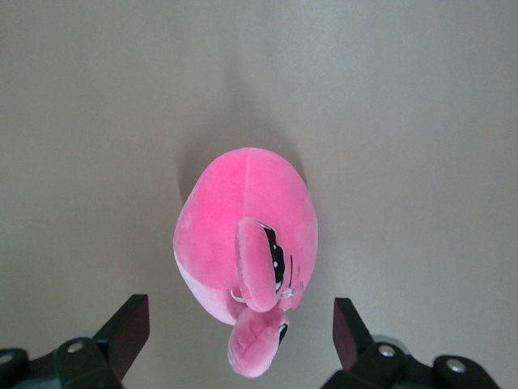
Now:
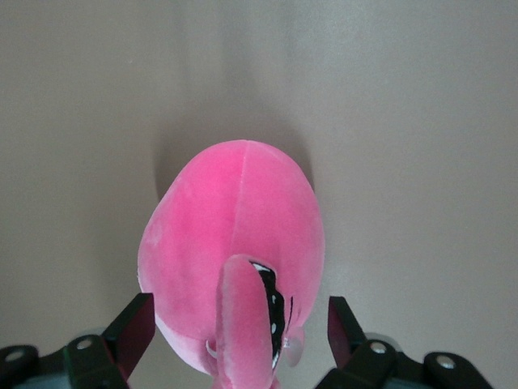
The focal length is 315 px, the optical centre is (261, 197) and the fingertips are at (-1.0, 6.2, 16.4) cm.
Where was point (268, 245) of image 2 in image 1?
[269, 217]
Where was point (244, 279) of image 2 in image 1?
[252, 228]
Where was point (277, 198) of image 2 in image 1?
[274, 185]
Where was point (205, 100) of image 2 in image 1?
[214, 121]
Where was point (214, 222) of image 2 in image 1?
[230, 204]
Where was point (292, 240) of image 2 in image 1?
[288, 213]
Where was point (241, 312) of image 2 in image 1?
[251, 245]
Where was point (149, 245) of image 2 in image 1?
[183, 228]
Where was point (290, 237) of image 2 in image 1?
[286, 211]
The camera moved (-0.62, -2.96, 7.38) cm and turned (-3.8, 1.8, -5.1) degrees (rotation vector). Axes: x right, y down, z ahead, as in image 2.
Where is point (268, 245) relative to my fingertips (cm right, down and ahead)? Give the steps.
Same point in image 1: (269, 217)
Lens distortion: small
Without the rotation = (269, 217) rotated by (3.8, -1.8, 5.1) degrees = (258, 196)
Disparity in y = 196 - 245 = -49 px
Pixels from centre = 196 - 197 = -1 px
Depth = (focal length · move down - pixels from centre · move ahead) / disparity = (315 · (-2.96) - (-1) · 7.38) / (-49) = (-932.4 - (-7.38)) / (-49) = -925.02 / (-49) = 18.9 cm
Right of the camera = (x - centre x) · depth / focal length = (268 - 261) · 18.9 / 315 = 0.4 cm
Down from the camera = (y - centre y) · depth / focal length = (245 - 197) · 18.9 / 315 = 2.9 cm
From the fingertips = (right, down, depth) - fingertips = (0.4, 2.9, 18.9) - (-1.0, 6.2, 16.4) = (1.4, -3.3, 2.5) cm
Is that point where the fingertips would close? no
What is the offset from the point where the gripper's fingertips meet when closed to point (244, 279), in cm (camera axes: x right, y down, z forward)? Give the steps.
Same point in image 1: (252, 228)
Lens distortion: small
Without the rotation = (252, 228) rotated by (3.8, -1.8, 5.1) degrees = (240, 206)
Disparity in y = 206 - 279 = -73 px
Pixels from centre = 206 - 197 = 9 px
Depth = (focal length · move down - pixels from centre · move ahead) / disparity = (315 · (-2.96) - 9 · 7.38) / (-73) = (-932.4 - 66.42) / (-73) = -998.82 / (-73) = 13.7 cm
Right of the camera = (x - centre x) · depth / focal length = (244 - 261) · 13.7 / 315 = -0.7 cm
Down from the camera = (y - centre y) · depth / focal length = (279 - 197) · 13.7 / 315 = 3.6 cm
From the fingertips = (right, down, depth) - fingertips = (-0.7, 3.6, 13.7) - (-1.0, 6.2, 16.4) = (0.3, -2.6, -2.7) cm
Is that point where the fingertips would close? no
